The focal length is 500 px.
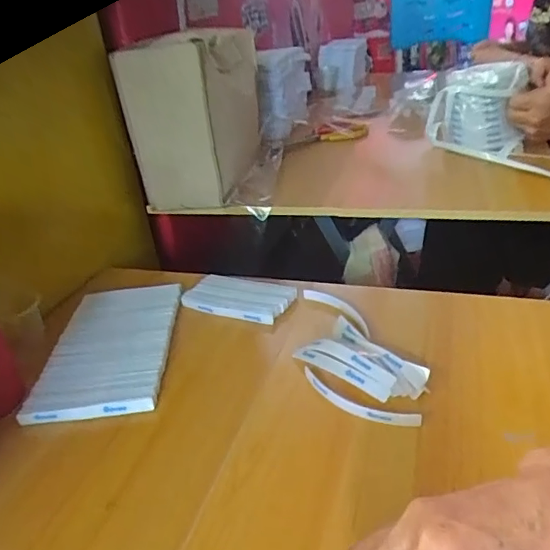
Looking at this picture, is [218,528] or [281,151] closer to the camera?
[218,528]

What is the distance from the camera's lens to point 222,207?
0.728 m

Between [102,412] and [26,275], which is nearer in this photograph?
[102,412]

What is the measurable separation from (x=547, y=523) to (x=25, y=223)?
78.9cm

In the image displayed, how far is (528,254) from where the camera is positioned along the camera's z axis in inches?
32.67

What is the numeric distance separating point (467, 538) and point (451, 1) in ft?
8.192

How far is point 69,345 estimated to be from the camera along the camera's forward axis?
527 mm

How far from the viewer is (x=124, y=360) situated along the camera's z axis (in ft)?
1.622

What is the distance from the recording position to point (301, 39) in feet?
5.096

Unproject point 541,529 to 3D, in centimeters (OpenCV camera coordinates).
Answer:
(12.4, 11.9, 23.3)

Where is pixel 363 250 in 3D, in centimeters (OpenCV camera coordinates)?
(15.6, -4.2, 87.7)

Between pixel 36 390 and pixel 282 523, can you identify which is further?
pixel 36 390

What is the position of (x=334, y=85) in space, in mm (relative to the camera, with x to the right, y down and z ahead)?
(194, -615, 1618)

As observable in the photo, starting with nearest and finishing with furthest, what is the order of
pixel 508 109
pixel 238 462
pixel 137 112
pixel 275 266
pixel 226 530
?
pixel 226 530, pixel 238 462, pixel 137 112, pixel 508 109, pixel 275 266

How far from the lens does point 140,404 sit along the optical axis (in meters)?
0.444

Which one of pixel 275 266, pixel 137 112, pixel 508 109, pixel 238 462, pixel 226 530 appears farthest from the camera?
pixel 275 266

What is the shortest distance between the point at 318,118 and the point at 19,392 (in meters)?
0.788

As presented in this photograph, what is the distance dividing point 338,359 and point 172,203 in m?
0.407

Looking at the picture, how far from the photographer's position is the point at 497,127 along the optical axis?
783 mm

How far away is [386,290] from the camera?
576 mm

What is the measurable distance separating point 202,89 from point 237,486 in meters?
0.498

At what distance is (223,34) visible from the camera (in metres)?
0.728

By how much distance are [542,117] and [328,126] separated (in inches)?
16.12
